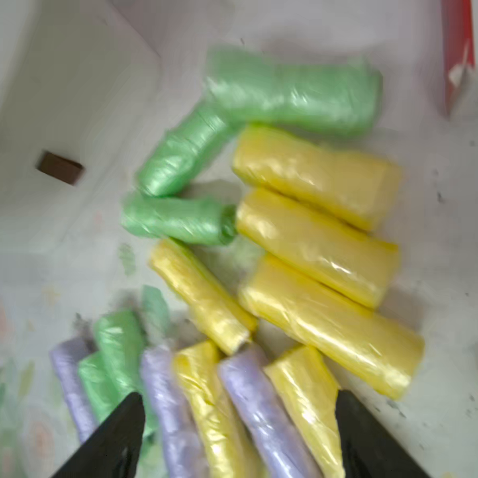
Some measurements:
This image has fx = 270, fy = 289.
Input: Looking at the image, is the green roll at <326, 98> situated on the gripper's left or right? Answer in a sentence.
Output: With respect to the fingers, the green roll at <326, 98> is located on the right.
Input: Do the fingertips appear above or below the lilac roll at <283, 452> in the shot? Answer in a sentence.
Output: In the shot, the fingertips are above the lilac roll at <283, 452>.
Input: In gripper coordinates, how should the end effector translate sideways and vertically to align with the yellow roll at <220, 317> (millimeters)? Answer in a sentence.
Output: The sideways and vertical offset from the gripper's axis to the yellow roll at <220, 317> is 15 mm to the left and 39 mm down.
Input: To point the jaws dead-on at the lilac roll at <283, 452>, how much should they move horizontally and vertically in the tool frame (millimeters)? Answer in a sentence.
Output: The alignment correction needed for the lilac roll at <283, 452> in gripper coordinates is 28 mm to the right and 95 mm down.
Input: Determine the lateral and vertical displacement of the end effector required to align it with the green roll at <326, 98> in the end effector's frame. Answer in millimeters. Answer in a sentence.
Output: To line the gripper up with the green roll at <326, 98> in its own frame, it should move 52 mm to the right and 92 mm up.
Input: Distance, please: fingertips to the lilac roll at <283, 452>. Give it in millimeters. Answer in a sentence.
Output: The lilac roll at <283, 452> lies roughly 105 mm from the fingertips.
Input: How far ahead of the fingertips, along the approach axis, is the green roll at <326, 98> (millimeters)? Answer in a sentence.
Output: Along the gripper's pointing direction, the green roll at <326, 98> lies ahead of the fingertips by 121 mm.
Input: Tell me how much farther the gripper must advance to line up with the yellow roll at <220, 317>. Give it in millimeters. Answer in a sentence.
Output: The approach-axis offset between the TCP and the yellow roll at <220, 317> is 89 mm.
